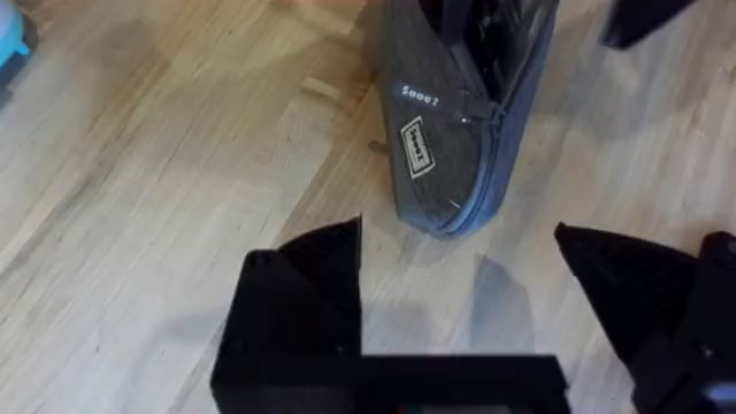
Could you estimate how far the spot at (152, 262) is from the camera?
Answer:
about 27.9 cm
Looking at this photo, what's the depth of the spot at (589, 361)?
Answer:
about 29.6 cm
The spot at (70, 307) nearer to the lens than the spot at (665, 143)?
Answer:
yep
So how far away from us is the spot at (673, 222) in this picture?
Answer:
about 33.2 cm
